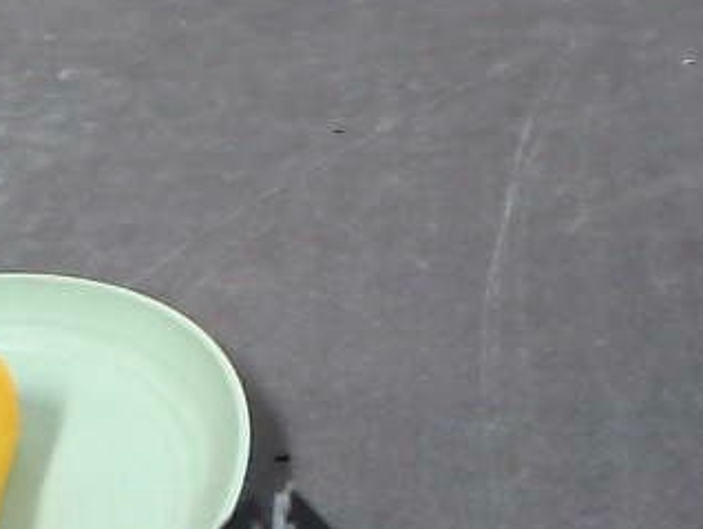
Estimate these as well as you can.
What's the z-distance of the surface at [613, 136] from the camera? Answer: approx. 49.4 cm
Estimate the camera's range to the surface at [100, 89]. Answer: approx. 57.6 cm
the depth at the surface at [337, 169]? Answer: approx. 47.8 cm
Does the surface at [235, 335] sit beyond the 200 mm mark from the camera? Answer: yes
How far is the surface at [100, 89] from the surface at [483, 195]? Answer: approx. 25.1 cm
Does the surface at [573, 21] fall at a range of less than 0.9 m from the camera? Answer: yes
